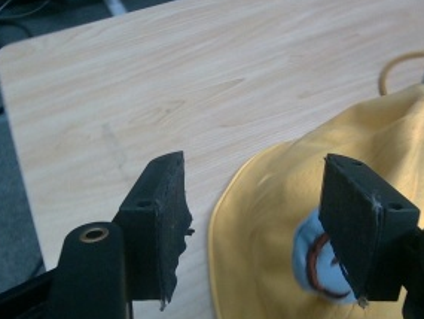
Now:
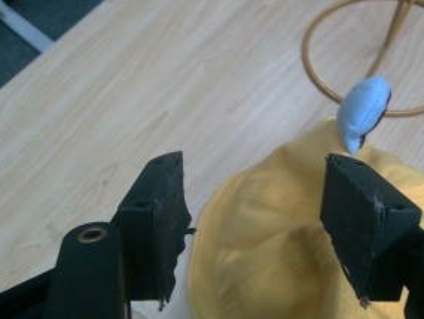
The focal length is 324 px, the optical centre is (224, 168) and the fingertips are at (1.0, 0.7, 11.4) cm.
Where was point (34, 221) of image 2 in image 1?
[94, 117]
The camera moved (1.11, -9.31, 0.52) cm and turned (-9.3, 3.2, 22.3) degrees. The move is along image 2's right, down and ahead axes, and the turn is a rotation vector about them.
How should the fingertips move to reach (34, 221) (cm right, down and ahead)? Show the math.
In image 1: (94, 117)
Lens distortion: small
Without the rotation = (94, 117) rotated by (9.3, -3.2, -22.3) degrees = (48, 121)
Shift in y = 121 - 221 = -100 px
Pixels from centre = 121 - 168 = -47 px
Depth = (focal length * move down - pixels from centre * move ahead) / shift = (324 * (-9.31) - (-47) * 0.52) / (-100) = (-3016.44 - (-24.44)) / (-100) = -2992 / (-100) = 29.9 cm
Right of the camera = (x - centre x) * depth / focal length = (34 - 224) * 29.9 / 324 = -17.5 cm
Down from the camera = (y - centre y) * depth / focal length = (221 - 168) * 29.9 / 324 = 4.9 cm
From the fingertips = (right, down, depth) - fingertips = (-17.5, 4.9, 29.9) - (1.0, 0.7, 11.4) = (-18.5, 4.2, 18.5) cm
Between the fingers? no
